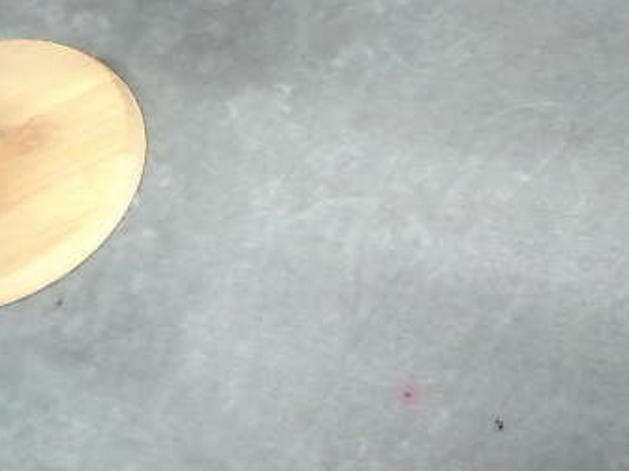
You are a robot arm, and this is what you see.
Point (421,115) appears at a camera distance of 15.5 inches.
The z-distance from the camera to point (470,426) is 12.3 inches.
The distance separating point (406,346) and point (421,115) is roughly 4.6 inches.
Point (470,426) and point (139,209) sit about 7.1 inches from each other.
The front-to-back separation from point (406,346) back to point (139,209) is 2.3 inches.
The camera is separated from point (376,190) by 14.8 inches.
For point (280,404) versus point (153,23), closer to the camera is point (280,404).
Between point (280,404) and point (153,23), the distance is 8.8 inches.
